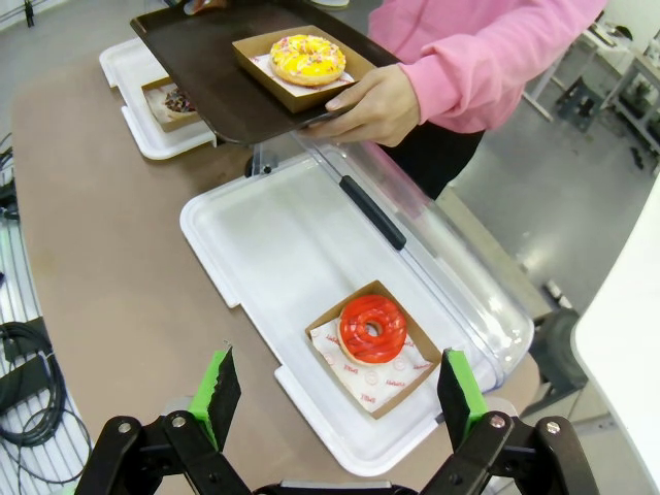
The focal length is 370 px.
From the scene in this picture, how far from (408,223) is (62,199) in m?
0.557

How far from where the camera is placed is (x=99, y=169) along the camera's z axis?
21.82 inches

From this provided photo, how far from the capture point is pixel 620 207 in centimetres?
238.7

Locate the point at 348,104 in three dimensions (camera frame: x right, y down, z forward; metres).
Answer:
(0.018, -0.162, 0.375)

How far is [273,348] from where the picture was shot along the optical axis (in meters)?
0.454

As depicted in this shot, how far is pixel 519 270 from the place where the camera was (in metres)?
1.782

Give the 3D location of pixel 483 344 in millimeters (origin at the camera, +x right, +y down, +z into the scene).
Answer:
(144, 84, 327)

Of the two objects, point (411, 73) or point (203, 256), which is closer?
point (411, 73)

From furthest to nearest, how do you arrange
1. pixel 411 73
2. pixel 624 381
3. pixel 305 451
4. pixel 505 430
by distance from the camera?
pixel 624 381 > pixel 305 451 > pixel 411 73 > pixel 505 430

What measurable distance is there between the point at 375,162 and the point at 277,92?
0.447 ft

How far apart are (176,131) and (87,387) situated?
17.67 inches

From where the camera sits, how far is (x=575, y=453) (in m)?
0.069

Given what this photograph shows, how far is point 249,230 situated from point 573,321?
1.274 metres

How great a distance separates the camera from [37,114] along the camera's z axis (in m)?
0.593

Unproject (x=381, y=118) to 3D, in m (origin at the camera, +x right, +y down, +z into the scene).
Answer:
(0.053, -0.145, 0.370)

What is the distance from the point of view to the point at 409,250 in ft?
1.147

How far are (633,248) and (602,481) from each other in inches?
54.02

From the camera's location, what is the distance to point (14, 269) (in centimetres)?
57.4

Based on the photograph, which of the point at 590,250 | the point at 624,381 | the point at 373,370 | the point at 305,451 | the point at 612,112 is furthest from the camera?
the point at 612,112

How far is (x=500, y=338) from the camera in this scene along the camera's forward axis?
339 mm

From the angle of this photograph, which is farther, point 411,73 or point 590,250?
point 590,250

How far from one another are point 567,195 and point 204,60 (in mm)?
2615

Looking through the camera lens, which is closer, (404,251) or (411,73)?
(404,251)
